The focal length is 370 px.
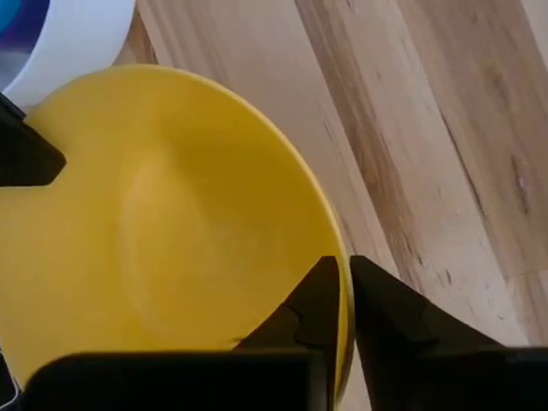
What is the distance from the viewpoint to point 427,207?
167 mm

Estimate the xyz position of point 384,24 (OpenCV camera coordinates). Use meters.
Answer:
(0.051, -0.084, 0.166)

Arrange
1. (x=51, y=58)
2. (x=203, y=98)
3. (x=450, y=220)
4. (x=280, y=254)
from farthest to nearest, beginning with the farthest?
(x=51, y=58)
(x=450, y=220)
(x=280, y=254)
(x=203, y=98)

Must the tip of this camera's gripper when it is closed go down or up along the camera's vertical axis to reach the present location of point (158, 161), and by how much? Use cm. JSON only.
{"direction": "up", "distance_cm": 3.5}

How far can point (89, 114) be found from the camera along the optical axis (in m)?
0.12

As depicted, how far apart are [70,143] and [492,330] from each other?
185 millimetres

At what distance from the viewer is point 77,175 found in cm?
13.2

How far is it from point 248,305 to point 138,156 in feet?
0.22

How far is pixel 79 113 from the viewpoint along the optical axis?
118 mm

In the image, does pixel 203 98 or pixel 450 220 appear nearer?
pixel 203 98

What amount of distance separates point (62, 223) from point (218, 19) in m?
0.14

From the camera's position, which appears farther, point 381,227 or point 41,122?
point 381,227

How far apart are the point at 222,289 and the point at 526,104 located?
0.14 metres

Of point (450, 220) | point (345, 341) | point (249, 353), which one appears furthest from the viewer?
point (450, 220)

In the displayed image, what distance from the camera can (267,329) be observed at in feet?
0.21

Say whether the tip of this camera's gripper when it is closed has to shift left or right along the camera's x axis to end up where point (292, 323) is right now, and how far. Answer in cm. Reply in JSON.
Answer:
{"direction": "left", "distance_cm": 1.9}

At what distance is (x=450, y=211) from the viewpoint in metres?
0.16

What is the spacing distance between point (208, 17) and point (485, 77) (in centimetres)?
14.8

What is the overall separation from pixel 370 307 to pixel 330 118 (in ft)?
0.41

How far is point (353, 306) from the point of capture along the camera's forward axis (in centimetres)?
8.9

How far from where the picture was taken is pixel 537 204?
14.6 cm

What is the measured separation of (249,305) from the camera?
0.14 meters

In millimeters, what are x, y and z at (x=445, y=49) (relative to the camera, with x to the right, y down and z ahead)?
(76, -69, 156)

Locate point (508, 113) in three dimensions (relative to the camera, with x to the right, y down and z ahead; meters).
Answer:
(0.100, -0.039, 0.147)

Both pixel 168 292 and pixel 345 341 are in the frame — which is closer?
pixel 345 341

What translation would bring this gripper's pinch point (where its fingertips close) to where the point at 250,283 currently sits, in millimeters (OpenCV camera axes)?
(-31, 10, 32)

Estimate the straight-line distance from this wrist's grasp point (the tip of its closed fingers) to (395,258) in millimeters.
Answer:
80
